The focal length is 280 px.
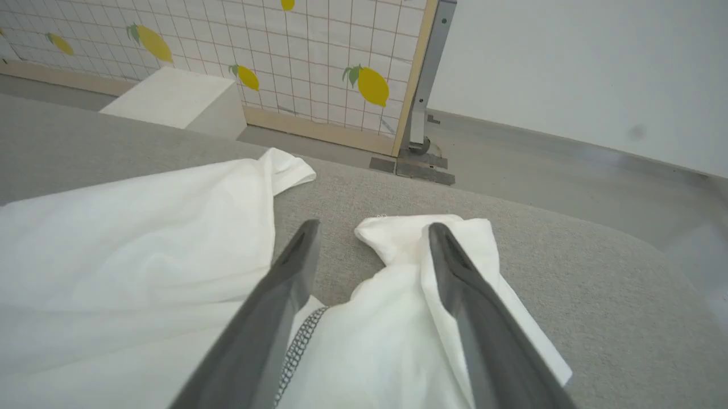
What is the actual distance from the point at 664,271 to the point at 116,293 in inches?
17.47

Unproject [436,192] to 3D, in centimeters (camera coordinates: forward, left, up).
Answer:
(27.7, -7.2, 1.1)

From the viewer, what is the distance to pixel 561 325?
194 mm

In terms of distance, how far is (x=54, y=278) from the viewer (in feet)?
0.542

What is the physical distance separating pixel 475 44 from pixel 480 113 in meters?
0.213

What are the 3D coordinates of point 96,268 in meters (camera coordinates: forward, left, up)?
(0.173, 0.171, -0.042)

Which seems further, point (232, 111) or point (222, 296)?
point (232, 111)

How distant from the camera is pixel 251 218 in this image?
0.206 m

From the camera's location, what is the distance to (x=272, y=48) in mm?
668

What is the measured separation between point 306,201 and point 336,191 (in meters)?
0.030

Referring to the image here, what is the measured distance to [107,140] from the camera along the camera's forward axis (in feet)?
0.860

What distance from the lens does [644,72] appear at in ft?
2.319

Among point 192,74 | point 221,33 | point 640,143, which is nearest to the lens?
point 221,33

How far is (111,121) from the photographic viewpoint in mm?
286

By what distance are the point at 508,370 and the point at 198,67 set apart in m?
0.931

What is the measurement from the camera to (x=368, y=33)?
0.603 m

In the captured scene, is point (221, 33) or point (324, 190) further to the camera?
point (221, 33)

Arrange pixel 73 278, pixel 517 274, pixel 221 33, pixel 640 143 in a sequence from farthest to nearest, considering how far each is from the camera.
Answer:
1. pixel 640 143
2. pixel 221 33
3. pixel 517 274
4. pixel 73 278

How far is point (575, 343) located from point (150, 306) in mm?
276

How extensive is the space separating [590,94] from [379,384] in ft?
3.232

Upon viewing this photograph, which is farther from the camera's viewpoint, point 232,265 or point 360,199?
point 360,199

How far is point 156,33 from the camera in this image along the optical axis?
27.20 inches

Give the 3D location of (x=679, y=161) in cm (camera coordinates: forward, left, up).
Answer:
(86.5, -103.0, 14.0)
